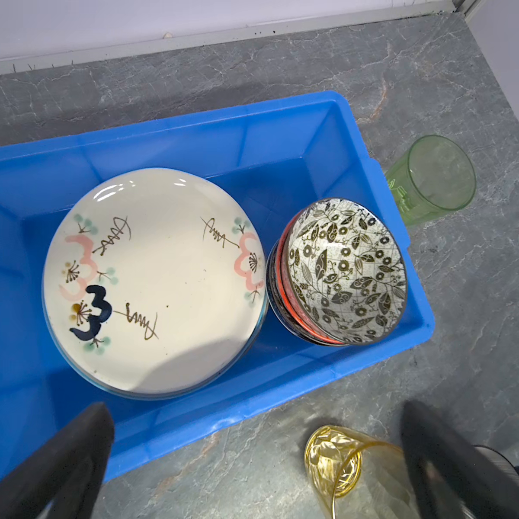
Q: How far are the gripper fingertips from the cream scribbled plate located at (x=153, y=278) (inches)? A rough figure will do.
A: 9
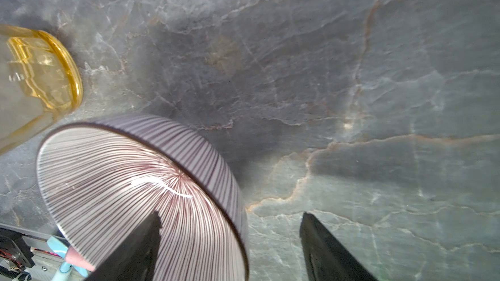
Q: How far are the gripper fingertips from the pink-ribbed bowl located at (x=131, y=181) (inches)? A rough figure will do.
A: 3
